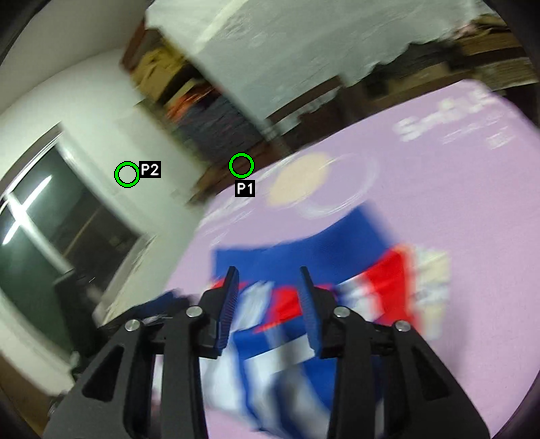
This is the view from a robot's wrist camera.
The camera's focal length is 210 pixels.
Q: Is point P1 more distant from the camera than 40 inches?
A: yes
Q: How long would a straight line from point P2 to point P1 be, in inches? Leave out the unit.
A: 30.3
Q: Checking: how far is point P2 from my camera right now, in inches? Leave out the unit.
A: 43.4
